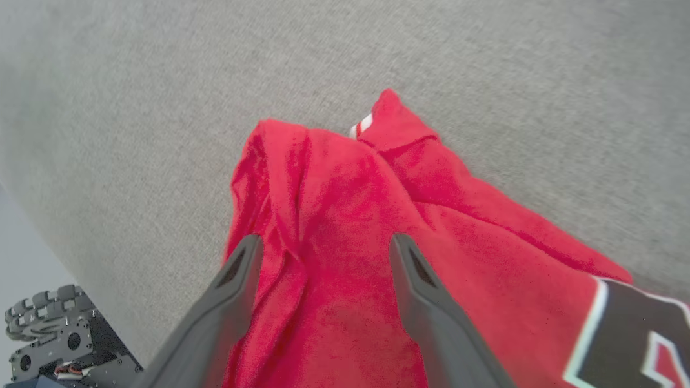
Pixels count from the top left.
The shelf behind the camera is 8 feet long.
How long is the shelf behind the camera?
The shelf behind the camera is 8 feet long.
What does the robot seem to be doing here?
It seems to be reaching down to handle a piece of clothing.
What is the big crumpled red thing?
A piece of red fabric, likely a garment.
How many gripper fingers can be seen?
Two gripper fingers can be seen.
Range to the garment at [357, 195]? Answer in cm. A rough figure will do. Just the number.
13
